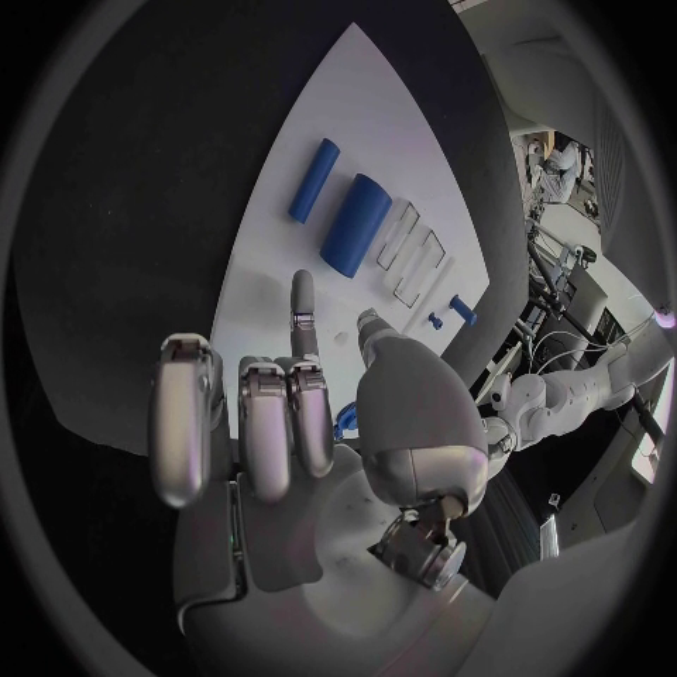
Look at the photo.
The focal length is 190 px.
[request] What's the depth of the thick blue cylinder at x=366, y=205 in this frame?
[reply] 12.1cm
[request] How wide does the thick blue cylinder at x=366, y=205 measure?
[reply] 3.1cm
